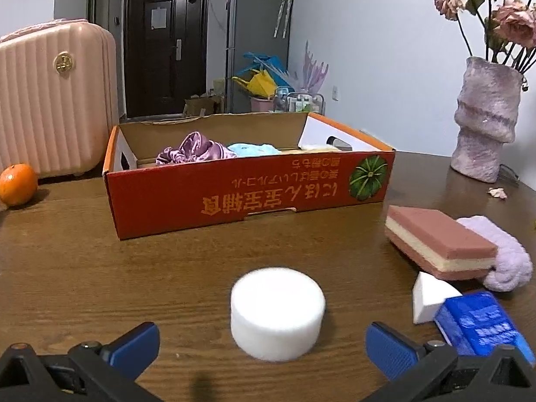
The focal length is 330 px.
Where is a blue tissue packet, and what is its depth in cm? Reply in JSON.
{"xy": [482, 332], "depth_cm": 18.0}
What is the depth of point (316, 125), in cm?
51.2
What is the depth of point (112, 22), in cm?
304.8
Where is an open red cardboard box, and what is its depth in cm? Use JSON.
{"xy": [247, 197], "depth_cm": 32.3}
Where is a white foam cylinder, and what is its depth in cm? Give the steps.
Location: (277, 313)
Edge pixels: (230, 314), (324, 314)
Size in pixels = 324 − 230 = 94 px
Actual size ≈ 5.6 cm
Distance from the camera = focal length × actual size ÷ size in pixels = 330 × 5.6 ÷ 94 = 19.7 cm
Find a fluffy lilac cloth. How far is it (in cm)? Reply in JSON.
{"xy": [508, 259], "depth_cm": 23.1}
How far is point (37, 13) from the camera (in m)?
1.55
